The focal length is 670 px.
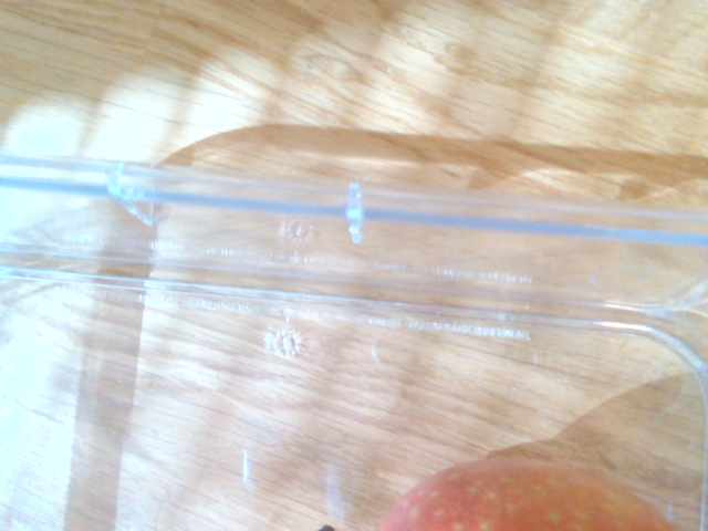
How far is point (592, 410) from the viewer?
0.269m

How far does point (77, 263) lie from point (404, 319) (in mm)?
139

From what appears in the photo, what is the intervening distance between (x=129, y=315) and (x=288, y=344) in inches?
2.68

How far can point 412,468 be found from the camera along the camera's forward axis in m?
0.271

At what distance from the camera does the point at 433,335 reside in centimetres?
27.5

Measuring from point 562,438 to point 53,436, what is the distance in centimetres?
20.8

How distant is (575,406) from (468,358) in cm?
4.6

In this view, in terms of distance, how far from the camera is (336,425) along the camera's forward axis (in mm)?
275

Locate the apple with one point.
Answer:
[520,501]

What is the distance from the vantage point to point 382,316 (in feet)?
0.909

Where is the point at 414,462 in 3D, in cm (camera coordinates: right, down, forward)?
(2.4, 8.2, 27.2)

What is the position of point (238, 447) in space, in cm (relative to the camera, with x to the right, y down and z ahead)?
(-4.8, 7.7, 27.7)

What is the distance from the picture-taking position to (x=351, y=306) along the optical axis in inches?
10.95

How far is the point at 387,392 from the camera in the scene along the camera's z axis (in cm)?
27.4

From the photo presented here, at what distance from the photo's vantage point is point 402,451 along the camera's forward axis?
0.272 metres
